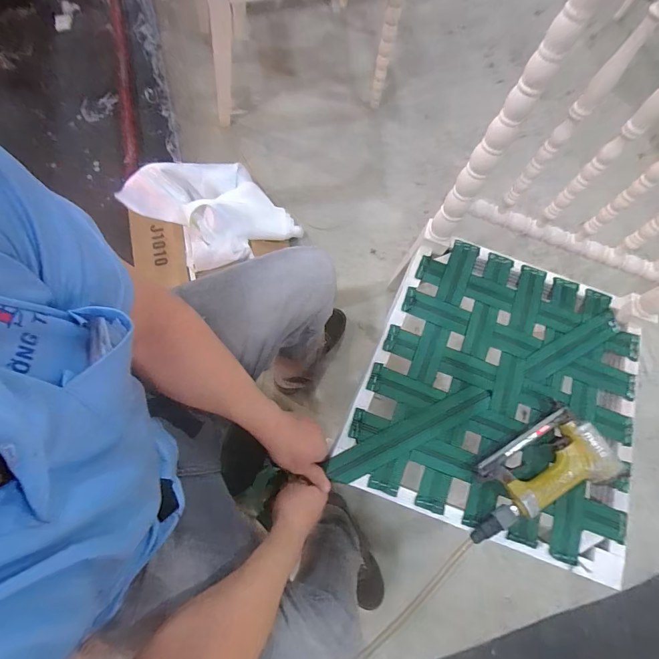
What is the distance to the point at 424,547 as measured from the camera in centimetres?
92.8

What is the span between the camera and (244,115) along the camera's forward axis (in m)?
1.205

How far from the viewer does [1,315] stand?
0.680 feet

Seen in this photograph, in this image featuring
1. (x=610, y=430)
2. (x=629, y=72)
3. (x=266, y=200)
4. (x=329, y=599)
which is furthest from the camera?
(x=266, y=200)

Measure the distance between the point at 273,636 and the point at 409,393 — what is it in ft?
1.210

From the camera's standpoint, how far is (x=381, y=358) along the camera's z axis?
620mm

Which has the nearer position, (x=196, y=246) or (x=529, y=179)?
(x=529, y=179)

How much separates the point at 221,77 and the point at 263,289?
837 millimetres

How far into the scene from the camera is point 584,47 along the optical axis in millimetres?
365

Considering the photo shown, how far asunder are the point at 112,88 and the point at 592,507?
1662 millimetres

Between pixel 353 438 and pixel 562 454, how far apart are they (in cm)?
32.2

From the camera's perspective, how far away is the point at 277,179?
1173mm

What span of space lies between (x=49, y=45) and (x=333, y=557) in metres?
1.665

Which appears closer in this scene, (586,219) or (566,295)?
(586,219)

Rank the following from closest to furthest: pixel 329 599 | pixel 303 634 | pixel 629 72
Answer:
pixel 629 72
pixel 303 634
pixel 329 599

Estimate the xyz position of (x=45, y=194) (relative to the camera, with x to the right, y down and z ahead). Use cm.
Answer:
(-20.0, -9.5, 26.3)

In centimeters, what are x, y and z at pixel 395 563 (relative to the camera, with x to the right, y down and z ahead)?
(16.7, 59.4, 94.9)

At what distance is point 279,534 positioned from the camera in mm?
482

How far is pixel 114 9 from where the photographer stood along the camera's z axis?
1261 millimetres

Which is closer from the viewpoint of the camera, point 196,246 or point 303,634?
point 303,634

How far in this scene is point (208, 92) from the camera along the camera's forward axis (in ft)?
4.088

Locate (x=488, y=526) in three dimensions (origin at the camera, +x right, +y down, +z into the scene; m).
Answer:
(0.230, 0.286, 0.541)

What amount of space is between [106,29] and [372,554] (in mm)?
1837
